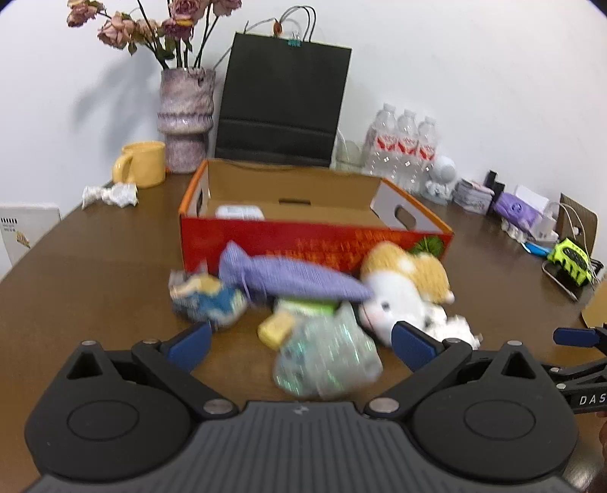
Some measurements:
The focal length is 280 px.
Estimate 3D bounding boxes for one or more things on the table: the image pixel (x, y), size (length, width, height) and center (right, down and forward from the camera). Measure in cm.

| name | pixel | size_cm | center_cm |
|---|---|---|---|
| crumpled clear plastic bag | [331, 357] | [6.7, 4.3, 6.2] | [1.6, 8.3, 18.4] |

